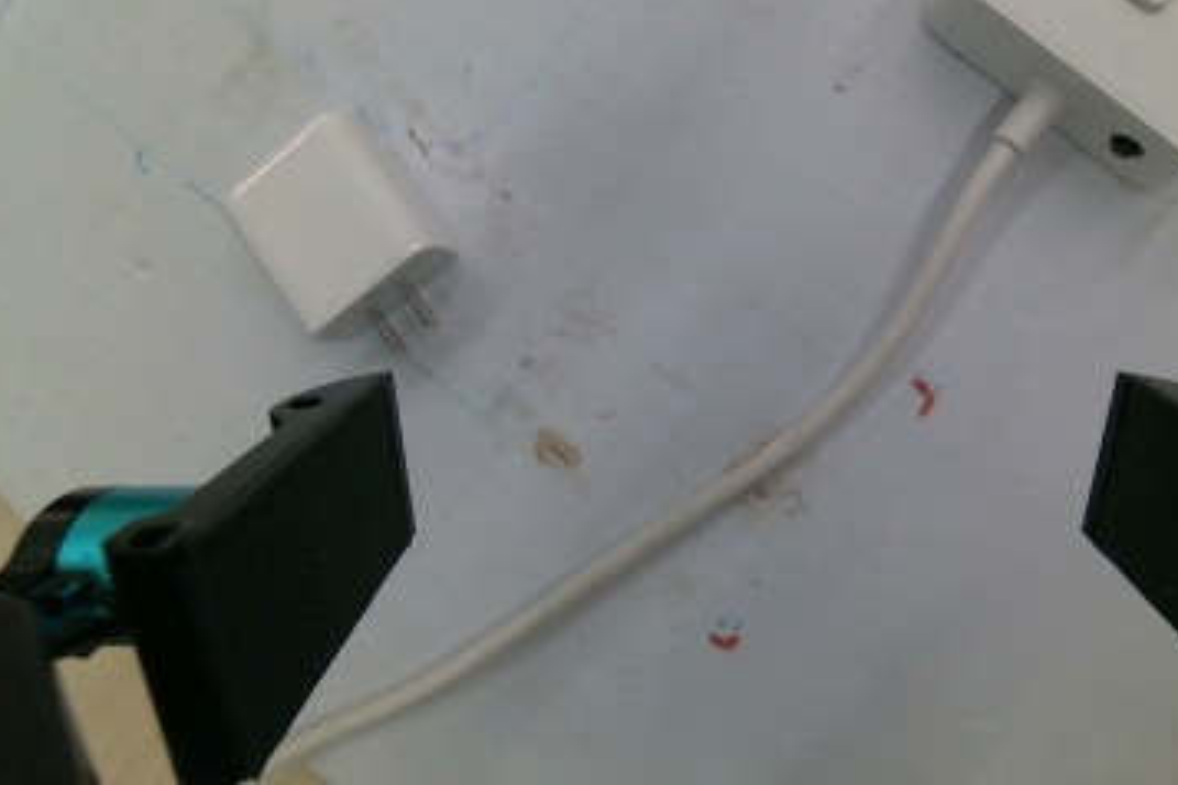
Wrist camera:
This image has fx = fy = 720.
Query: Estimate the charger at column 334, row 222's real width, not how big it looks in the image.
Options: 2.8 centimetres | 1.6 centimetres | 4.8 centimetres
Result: 4.8 centimetres
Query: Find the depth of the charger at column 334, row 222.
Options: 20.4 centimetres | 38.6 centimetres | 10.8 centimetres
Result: 20.4 centimetres
